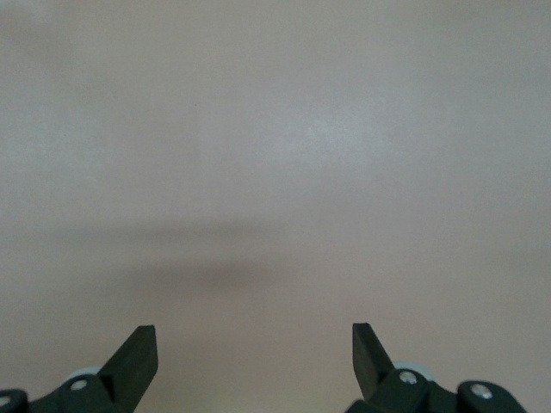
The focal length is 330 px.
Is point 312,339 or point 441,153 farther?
point 312,339

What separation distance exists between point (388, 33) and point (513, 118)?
0.902 ft

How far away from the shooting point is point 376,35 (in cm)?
58.1

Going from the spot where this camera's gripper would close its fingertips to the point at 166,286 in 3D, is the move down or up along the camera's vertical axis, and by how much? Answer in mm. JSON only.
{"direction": "down", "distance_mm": 90}

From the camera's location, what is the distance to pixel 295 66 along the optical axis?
0.587 meters

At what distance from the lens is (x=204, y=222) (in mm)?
623

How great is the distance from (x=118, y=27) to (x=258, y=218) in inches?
16.32

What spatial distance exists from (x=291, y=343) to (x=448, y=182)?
0.427 metres

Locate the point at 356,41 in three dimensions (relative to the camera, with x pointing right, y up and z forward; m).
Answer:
(0.139, 0.293, 0.583)

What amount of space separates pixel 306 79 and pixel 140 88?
0.295m

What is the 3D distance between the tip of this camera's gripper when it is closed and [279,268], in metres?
0.471

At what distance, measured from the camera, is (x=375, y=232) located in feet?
2.043

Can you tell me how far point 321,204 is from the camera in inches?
24.28

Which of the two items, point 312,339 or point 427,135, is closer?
point 427,135

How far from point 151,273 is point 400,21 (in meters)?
0.643

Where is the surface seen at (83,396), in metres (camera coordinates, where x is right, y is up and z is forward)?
(-0.058, -0.056, 0.099)

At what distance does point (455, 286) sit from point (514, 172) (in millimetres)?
239

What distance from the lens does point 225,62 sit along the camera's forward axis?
1.917ft

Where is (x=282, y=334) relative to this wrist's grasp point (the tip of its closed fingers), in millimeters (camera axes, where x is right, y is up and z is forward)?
(21, -186, 481)

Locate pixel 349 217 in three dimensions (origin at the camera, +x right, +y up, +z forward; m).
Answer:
(0.133, -0.017, 0.619)

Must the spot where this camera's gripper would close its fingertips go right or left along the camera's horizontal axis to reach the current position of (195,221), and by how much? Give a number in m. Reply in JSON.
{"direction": "left", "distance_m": 0.142}

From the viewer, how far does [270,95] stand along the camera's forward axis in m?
0.592

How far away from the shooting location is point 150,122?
23.44 inches

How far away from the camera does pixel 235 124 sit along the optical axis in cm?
59.9
